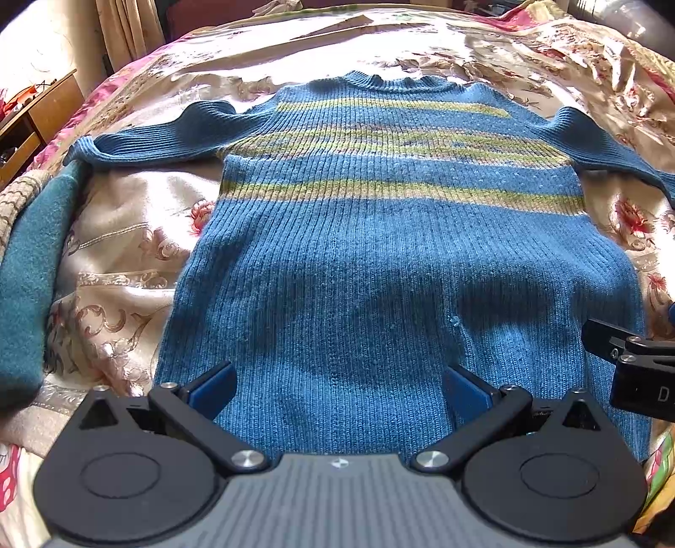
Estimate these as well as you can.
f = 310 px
1. What's the distance to the spot at 374,144 from the camera position (metres)?
0.275 m
2. What's the distance to the spot at 334,376 from the camera position (metres)?
0.164 m
3. What's the distance to the spot at 280,159 from the camera position (metres)?
0.268 m
4. What's the distance to the spot at 139,89 from the camera position (metres)?
0.518 m
5. What's the distance to the spot at 454,273 from the camera position (metres)?
0.170 m
